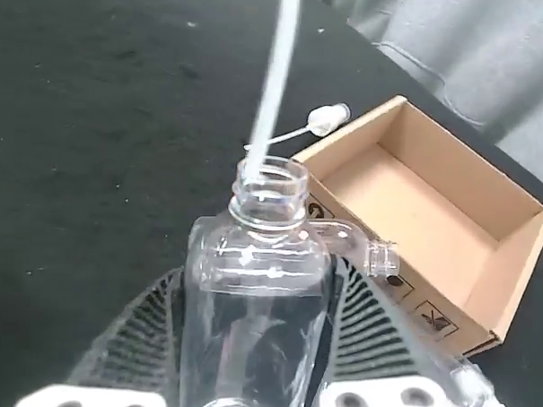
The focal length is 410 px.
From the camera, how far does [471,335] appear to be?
0.223 meters

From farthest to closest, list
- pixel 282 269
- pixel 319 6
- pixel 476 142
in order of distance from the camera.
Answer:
pixel 319 6 > pixel 476 142 > pixel 282 269

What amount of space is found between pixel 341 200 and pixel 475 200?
11.5cm

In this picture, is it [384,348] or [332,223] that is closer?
[384,348]

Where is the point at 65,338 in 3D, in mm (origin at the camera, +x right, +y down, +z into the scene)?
(-98, 65, 195)

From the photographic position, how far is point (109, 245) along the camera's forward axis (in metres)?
0.229

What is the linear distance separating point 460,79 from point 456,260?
0.383 m

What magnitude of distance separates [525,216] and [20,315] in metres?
0.339

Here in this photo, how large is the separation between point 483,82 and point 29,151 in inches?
22.63

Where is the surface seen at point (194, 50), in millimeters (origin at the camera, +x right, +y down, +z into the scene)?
(-68, -134, 357)

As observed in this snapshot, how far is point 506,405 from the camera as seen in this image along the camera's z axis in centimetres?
25.2

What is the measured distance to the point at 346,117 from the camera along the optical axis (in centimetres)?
36.8

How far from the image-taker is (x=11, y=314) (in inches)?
7.62

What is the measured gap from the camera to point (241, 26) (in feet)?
1.331

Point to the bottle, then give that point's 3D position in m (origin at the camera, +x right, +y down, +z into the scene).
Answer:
(256, 323), at (-0.004, 0.034, 0.114)

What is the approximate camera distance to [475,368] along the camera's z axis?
241mm

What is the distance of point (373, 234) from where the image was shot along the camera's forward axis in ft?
0.774

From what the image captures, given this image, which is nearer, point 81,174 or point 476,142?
point 81,174
